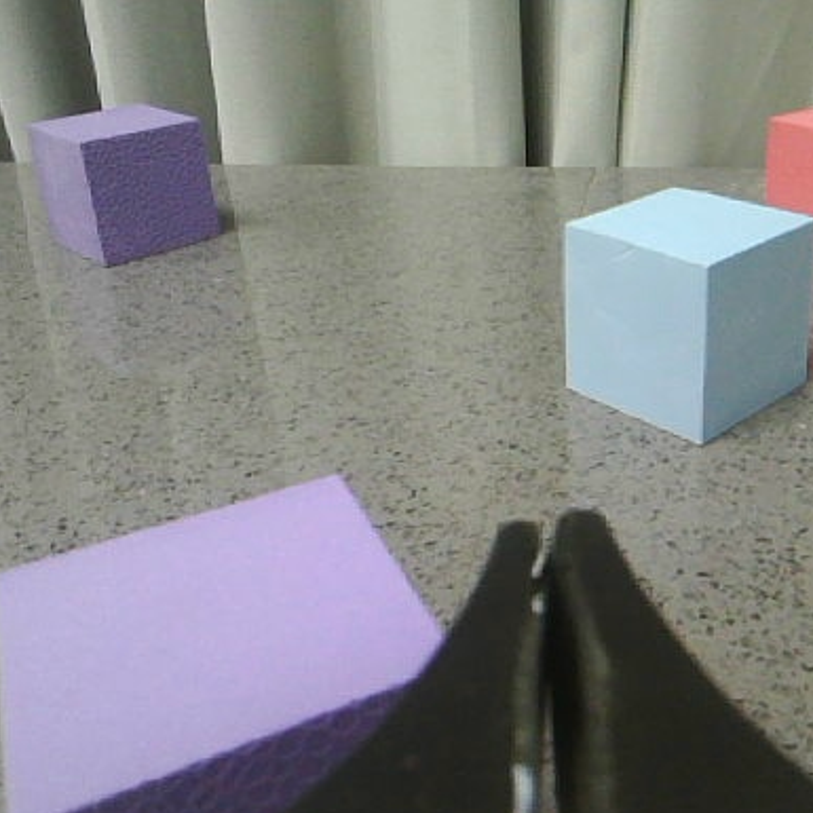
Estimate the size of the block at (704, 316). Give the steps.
Actual span ≈ 8.1 cm
Edge pixels: (567, 308), (807, 323)
Apparent span = √((807 - 567)² + (323 - 308)²) = 240 px
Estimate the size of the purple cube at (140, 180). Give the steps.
Actual span ≈ 8.1 cm
Edge pixels: (43, 200), (207, 167)
Apparent span = √((207 - 43)² + (200 - 167)²) = 167 px
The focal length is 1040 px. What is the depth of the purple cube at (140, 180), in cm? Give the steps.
Distance = focal length × actual span / apparent span = 1040 × 8.1 / 167 = 50.4 cm
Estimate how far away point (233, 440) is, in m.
0.338
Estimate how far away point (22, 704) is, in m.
0.150
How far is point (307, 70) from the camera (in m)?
0.654
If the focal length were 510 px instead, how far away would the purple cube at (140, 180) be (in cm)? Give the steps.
Distance = focal length × actual span / apparent span = 510 × 8.1 / 167 = 24.7 cm
